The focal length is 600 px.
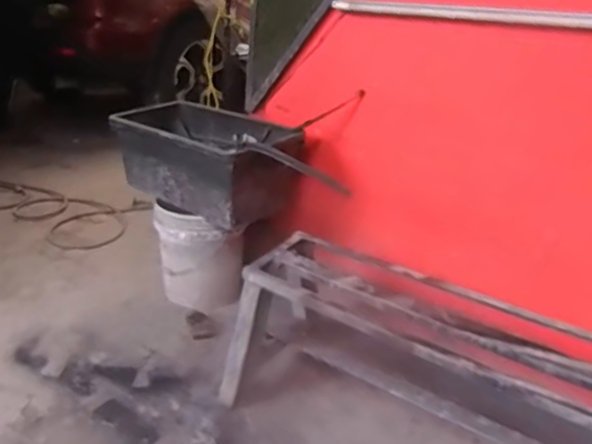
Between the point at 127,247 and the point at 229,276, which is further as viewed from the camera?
the point at 127,247

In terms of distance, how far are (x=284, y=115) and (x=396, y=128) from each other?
1.092ft

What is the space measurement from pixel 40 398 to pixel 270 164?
80.3 cm

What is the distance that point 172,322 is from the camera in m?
1.72

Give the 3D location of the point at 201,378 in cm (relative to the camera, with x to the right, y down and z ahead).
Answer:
(-24.7, 38.8, 154.8)

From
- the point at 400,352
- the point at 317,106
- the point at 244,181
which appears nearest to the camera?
the point at 400,352

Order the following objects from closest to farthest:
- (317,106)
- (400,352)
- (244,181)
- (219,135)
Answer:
1. (400,352)
2. (244,181)
3. (317,106)
4. (219,135)

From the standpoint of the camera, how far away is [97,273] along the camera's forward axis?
1915mm

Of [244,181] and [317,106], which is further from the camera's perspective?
[317,106]

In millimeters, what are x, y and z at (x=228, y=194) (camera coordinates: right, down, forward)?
(-181, -74, 1560)

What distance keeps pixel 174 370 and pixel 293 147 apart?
679 millimetres

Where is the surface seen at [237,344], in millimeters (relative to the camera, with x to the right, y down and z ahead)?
(-145, 283, 1448)

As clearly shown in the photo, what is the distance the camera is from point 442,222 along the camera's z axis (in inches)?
64.68

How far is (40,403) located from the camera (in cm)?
140.1

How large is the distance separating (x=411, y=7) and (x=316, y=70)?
305 millimetres

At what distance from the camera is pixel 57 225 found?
7.319 ft

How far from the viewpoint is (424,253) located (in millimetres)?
1666

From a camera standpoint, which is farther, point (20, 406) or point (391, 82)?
point (391, 82)

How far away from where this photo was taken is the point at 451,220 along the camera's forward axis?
5.361ft

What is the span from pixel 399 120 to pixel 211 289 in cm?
71.8

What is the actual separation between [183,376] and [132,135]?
2.239 feet

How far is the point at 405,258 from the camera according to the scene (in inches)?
66.59

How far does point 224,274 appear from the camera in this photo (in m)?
1.79
